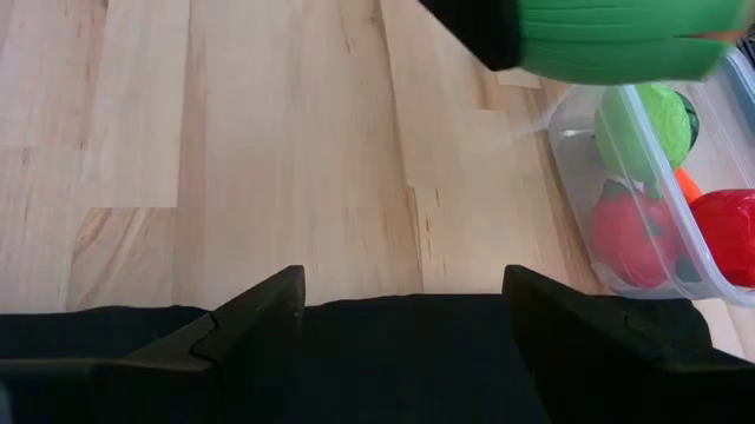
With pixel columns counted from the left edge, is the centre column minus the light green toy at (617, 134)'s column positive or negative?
Negative.
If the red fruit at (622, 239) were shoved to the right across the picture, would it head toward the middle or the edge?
The edge.
